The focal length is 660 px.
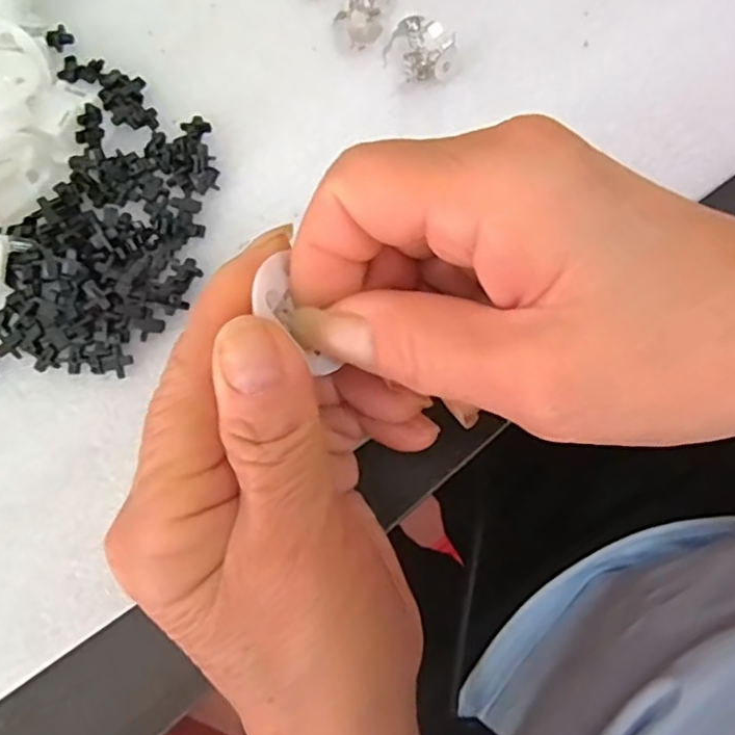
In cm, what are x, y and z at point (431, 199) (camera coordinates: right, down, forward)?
(1.3, -3.4, 13.1)

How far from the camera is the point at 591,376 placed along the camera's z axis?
127 mm

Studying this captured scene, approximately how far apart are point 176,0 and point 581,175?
204mm

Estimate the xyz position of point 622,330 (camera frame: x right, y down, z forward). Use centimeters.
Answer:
(4.9, -0.7, 12.4)

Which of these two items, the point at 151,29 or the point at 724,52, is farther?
the point at 151,29

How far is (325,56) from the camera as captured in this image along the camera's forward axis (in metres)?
0.241

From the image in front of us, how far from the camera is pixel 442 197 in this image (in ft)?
0.424

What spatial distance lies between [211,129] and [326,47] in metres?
0.054

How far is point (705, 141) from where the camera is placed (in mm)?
220

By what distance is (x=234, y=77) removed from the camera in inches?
9.51

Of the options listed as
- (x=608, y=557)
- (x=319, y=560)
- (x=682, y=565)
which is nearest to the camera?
(x=319, y=560)

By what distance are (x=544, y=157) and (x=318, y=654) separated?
11.6 cm

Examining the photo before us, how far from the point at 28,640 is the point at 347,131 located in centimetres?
19.6

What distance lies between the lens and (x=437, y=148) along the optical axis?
13.2 centimetres

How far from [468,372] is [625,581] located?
0.224 metres

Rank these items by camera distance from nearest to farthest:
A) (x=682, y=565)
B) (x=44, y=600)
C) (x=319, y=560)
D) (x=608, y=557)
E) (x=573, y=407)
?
(x=573, y=407) → (x=319, y=560) → (x=44, y=600) → (x=682, y=565) → (x=608, y=557)

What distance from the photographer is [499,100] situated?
230 mm

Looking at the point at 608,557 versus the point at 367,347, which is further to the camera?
the point at 608,557

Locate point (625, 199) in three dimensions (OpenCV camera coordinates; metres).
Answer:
(0.049, -0.032, 0.121)

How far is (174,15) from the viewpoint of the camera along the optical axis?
249 mm

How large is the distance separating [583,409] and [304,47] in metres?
0.185

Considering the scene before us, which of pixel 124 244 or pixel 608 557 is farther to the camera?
pixel 608 557

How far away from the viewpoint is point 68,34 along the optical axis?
9.82 inches
